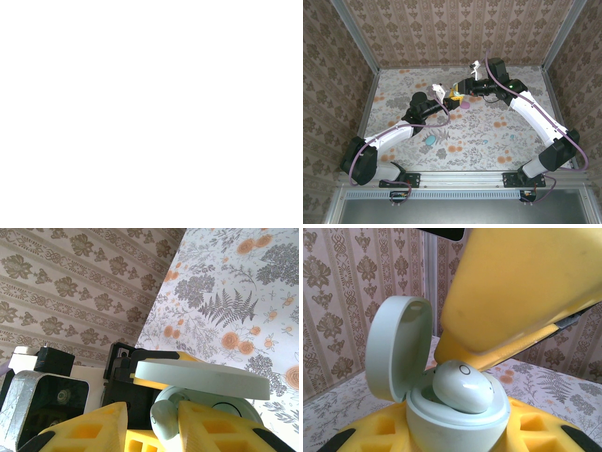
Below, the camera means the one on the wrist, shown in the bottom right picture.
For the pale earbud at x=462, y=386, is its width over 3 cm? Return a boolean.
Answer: false
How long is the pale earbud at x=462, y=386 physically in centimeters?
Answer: 2
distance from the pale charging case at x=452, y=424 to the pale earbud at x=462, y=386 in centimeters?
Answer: 1
